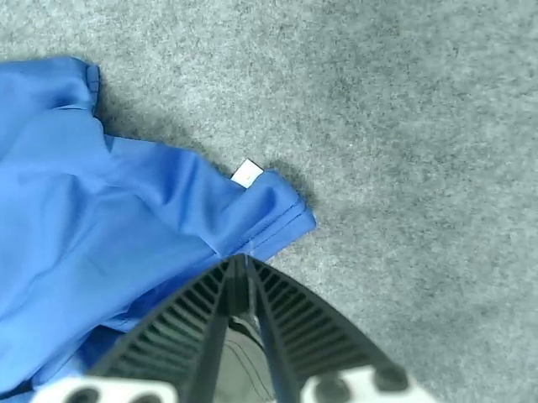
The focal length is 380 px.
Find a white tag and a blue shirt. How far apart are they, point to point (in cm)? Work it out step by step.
White tag: at (245, 174), depth ≈ 23.2 cm
Blue shirt: at (110, 218), depth ≈ 21.4 cm
Gap in the image plane ≈ 8.0 cm
Depth gap = 23.2 − 21.4 = 1.8 cm
Total distance = √(gap in the image plane² + depth gap²) = √(8.0² + 1.8²) = 8.2 cm
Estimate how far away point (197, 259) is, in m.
0.21
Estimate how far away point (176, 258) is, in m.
0.21
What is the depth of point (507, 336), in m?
0.24
